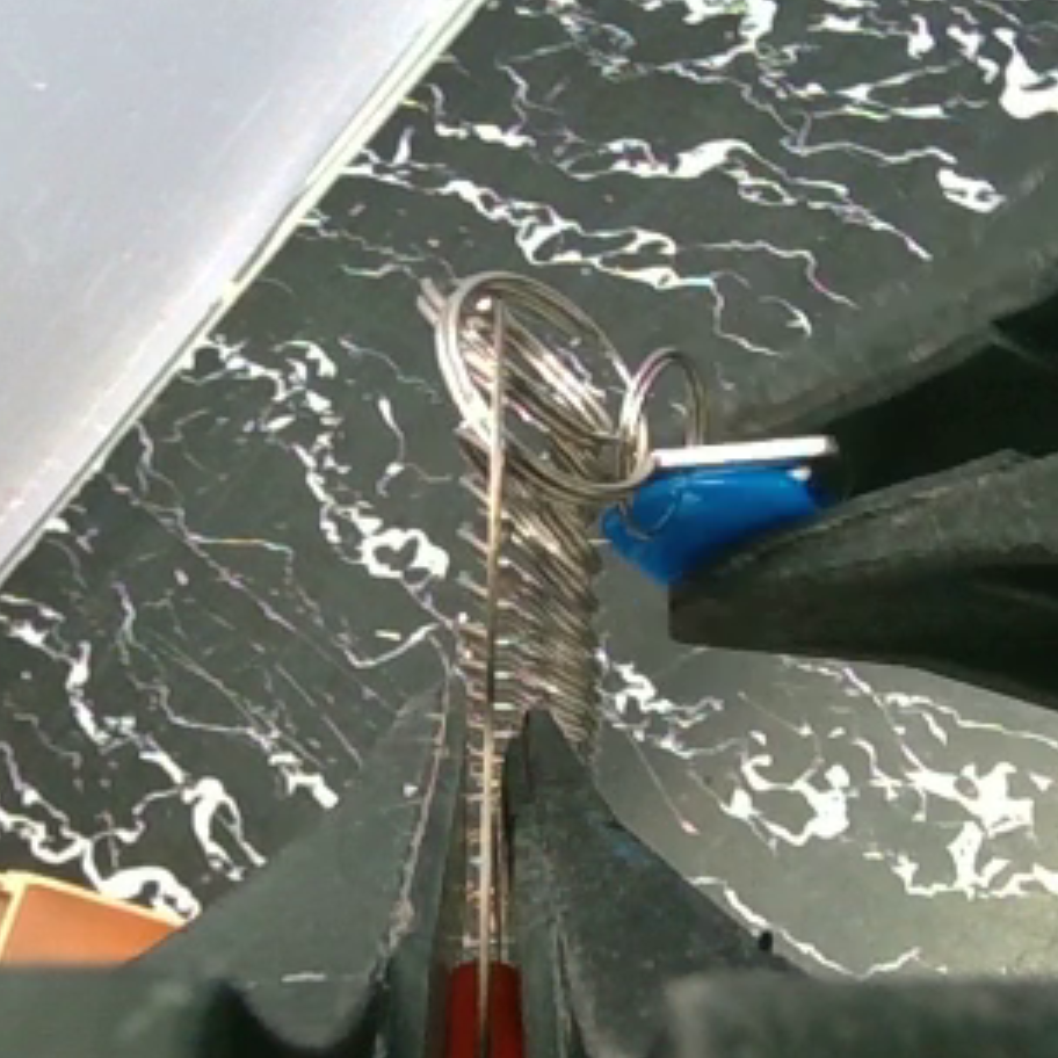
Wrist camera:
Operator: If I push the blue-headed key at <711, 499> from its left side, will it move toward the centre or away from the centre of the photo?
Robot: away from the centre
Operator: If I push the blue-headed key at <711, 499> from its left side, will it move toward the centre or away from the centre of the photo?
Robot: away from the centre
